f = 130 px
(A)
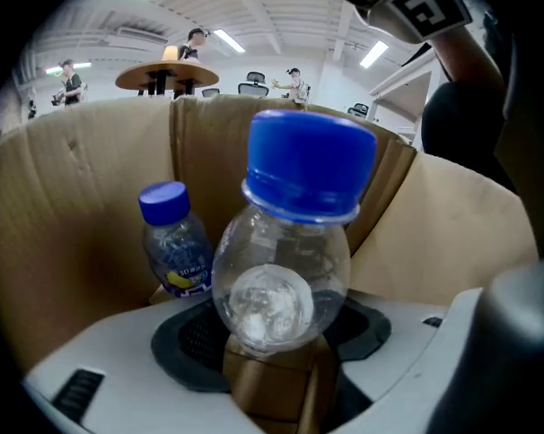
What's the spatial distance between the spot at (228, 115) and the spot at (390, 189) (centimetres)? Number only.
20.0
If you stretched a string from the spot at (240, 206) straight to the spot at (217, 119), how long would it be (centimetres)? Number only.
11.3
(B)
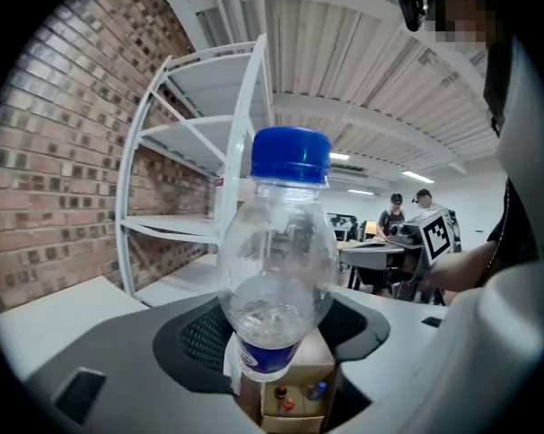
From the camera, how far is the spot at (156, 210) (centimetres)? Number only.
72.9
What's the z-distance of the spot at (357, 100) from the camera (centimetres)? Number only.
147.5
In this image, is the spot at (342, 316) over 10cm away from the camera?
no
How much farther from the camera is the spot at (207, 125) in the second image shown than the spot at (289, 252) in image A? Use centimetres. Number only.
38.5
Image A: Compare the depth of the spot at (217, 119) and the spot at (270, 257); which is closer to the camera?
spot at (270, 257)
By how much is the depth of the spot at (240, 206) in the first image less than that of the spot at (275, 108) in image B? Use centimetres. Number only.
151.3
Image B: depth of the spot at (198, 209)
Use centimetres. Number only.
122.2
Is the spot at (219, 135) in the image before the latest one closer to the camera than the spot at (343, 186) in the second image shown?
yes
